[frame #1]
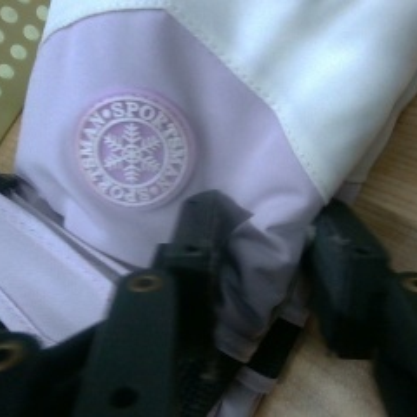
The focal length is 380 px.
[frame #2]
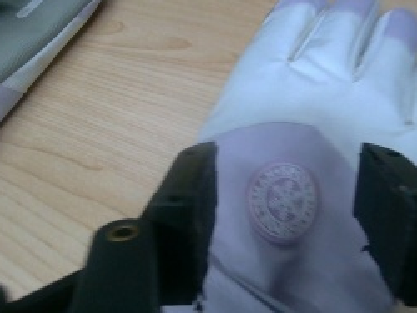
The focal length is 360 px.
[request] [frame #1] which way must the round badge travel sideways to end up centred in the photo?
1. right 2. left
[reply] 1
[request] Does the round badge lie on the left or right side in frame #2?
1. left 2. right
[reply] 2
